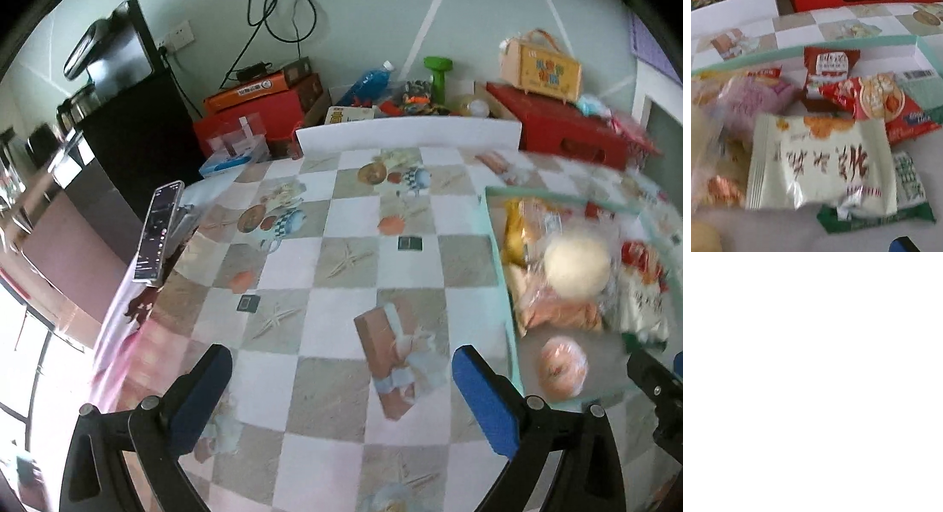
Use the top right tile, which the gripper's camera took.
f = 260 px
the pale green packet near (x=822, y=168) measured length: 89 mm.
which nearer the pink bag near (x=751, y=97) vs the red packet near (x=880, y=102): The red packet.
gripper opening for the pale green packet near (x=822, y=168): 53 mm.
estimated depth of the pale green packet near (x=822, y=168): 147 mm.
